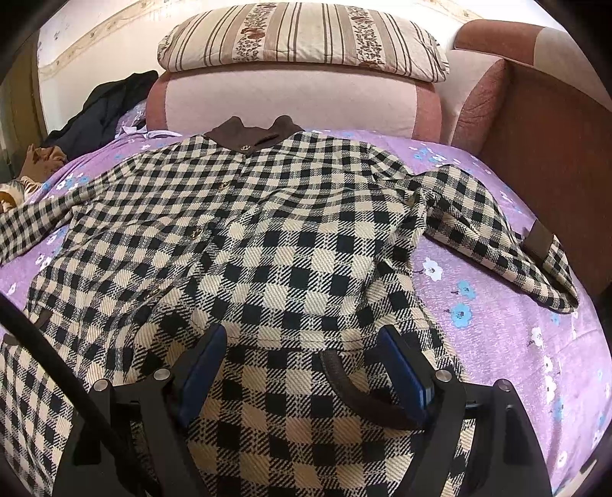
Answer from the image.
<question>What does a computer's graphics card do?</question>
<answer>It processes and produces the images that are shown on the screen.</answer>
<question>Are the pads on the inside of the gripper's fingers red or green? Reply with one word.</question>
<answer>Blue</answer>
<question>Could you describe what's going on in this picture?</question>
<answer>A checked garment with long sleeves and a dark brown collar is spread out on a lilac floral sheet. Behind it are a pinkish cushioned backrest with a striped roll on top and, to the left, some dark bundled fabric. Two black gripper fingers with blue pads reach in from the bottom.</answer>
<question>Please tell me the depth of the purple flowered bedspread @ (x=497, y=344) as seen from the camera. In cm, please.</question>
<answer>15 centimeters from the camera.</answer>
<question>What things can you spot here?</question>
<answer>I can see a checked garment, a floral sheet, a striped cushion or roll, a padded backrest, some dark fabric and a two-fingered gripper.</answer>
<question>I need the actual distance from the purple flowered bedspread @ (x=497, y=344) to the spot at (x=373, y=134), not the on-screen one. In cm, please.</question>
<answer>The distance is about 48 centimeters.</answer>
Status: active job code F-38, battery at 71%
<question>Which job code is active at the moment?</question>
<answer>The active job code is F-38.</answer>
